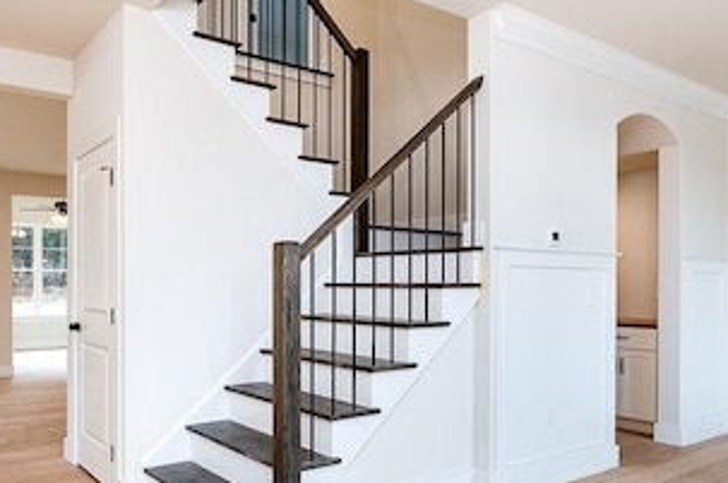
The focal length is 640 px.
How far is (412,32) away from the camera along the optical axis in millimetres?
5355

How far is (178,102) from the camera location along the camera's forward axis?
346 centimetres

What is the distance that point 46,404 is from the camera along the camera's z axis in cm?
590

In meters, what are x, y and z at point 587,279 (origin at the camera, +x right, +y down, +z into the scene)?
(1.33, 0.25, 4.01)

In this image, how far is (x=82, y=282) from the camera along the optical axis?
3.83m

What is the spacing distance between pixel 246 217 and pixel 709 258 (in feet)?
11.7

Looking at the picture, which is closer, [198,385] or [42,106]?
[198,385]

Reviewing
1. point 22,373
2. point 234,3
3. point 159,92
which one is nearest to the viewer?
point 159,92

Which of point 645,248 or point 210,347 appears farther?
point 645,248

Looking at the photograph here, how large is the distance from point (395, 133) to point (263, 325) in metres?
2.31

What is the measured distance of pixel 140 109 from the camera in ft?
10.9

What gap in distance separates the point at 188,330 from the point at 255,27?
7.77ft

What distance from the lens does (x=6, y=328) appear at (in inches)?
306

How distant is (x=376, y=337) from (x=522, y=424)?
37.9 inches

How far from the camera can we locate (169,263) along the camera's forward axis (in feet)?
11.0

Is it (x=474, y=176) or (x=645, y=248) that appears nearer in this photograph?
(x=474, y=176)

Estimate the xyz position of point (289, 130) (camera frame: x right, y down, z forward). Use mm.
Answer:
(-463, -643, 3902)

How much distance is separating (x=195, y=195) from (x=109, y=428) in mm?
1365

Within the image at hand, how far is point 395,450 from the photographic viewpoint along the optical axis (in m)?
3.09

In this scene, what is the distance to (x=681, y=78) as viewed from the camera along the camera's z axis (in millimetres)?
4715

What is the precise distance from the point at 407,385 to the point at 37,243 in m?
8.82

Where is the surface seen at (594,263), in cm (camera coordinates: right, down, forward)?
(138, 15, 405)

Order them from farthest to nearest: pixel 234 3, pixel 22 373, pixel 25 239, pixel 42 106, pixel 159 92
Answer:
pixel 25 239, pixel 22 373, pixel 42 106, pixel 234 3, pixel 159 92
